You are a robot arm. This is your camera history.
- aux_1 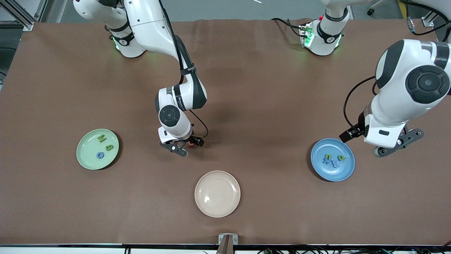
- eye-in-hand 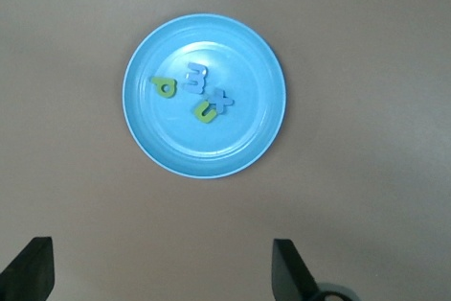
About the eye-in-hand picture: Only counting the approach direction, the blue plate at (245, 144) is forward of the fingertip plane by 29.5 cm.
